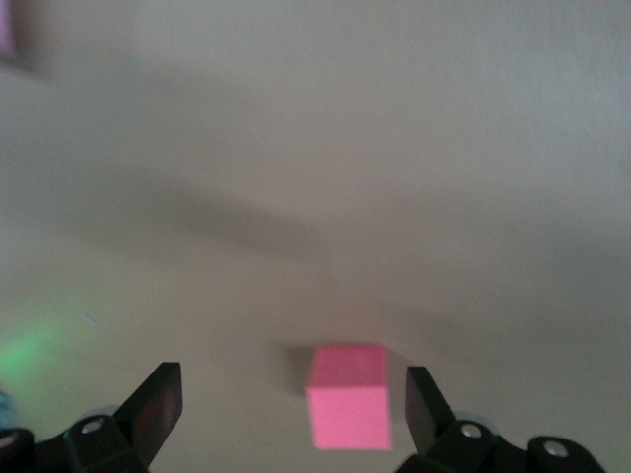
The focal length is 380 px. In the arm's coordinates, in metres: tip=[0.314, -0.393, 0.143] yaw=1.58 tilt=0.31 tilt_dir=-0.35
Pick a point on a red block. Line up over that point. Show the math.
Red block: pixel (346, 396)
Where the gripper would land: (325, 247)
Offset right in the picture ≈ 0.019 m
Offset up in the picture ≈ -0.094 m
Picture right, in the arm's axes = (cos(yaw), sin(yaw)) = (cos(1.58), sin(1.58)) = (-0.009, 1.000)
Picture up, in the arm's axes = (-sin(yaw), cos(yaw)) = (-1.000, -0.009)
Move = offset right × picture right + offset up × picture up = 0.019 × (-0.009, 1.000) + (-0.094) × (-1.000, -0.009) = (0.094, 0.020) m
Target = tip + move = (0.314, -0.393) + (0.094, 0.020) = (0.408, -0.373) m
Distance to move = √(0.094² + 0.020²) = 0.096 m
Lined up to begin with (within 0.02 m)? 0.096 ≥ 0.02, so no
